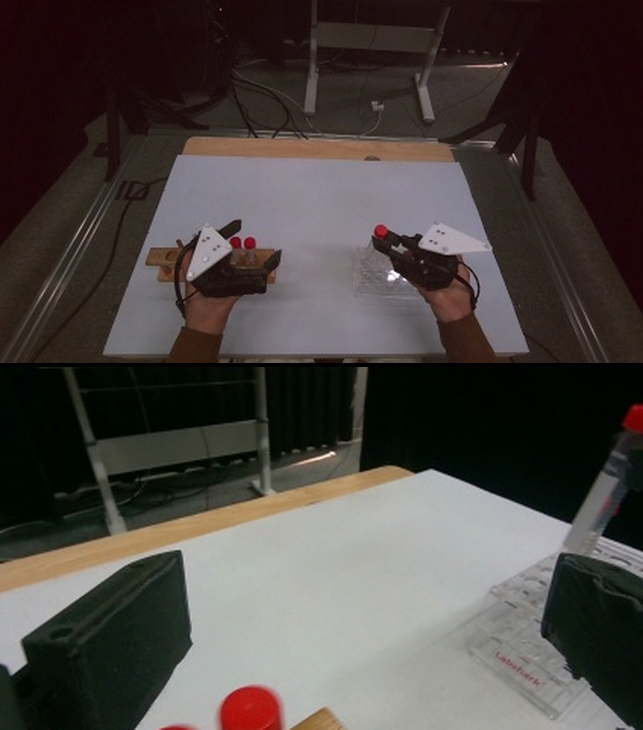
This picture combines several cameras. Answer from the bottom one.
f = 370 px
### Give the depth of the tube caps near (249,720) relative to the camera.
117 millimetres

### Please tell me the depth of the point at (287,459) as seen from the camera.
2528 millimetres

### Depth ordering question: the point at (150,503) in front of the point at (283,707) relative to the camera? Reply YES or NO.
NO

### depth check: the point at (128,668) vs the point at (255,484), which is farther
the point at (255,484)

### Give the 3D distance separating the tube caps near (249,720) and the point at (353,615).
242 millimetres

